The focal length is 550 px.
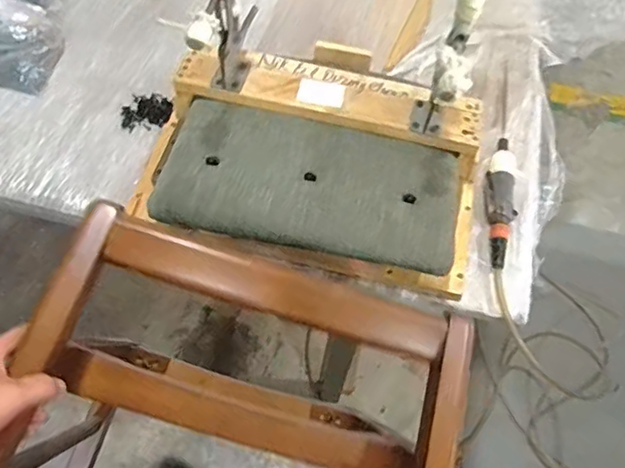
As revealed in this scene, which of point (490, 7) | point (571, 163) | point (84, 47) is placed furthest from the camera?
point (571, 163)

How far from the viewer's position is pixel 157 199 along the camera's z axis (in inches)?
30.31

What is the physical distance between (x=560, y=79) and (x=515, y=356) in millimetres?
1108

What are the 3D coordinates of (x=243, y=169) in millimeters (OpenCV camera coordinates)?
(-100, -94, 795)

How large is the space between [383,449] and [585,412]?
1048 mm

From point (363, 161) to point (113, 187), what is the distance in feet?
1.359

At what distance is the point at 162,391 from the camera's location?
612 millimetres

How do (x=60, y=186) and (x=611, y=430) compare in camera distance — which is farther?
(x=611, y=430)

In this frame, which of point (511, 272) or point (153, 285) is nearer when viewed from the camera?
point (511, 272)

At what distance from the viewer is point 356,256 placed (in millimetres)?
767

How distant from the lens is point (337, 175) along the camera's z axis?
0.805m

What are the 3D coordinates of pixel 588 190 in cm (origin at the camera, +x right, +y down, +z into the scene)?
(94.9, -15.1, 188.7)

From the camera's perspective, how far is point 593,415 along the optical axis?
1.436m

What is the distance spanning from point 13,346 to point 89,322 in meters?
1.016

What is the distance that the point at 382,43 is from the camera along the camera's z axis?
3.640ft

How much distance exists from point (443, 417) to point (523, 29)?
3.008 feet

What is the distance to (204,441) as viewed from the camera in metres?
1.395

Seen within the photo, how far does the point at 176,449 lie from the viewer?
4.513ft

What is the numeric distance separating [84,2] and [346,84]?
61.5cm

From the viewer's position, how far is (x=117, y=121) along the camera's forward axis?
3.145 feet

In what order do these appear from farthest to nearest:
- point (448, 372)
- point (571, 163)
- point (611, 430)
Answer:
1. point (571, 163)
2. point (611, 430)
3. point (448, 372)

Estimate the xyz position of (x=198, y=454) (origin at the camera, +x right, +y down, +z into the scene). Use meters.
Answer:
(-0.288, 0.558, 1.385)

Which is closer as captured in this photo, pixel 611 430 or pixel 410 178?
pixel 410 178
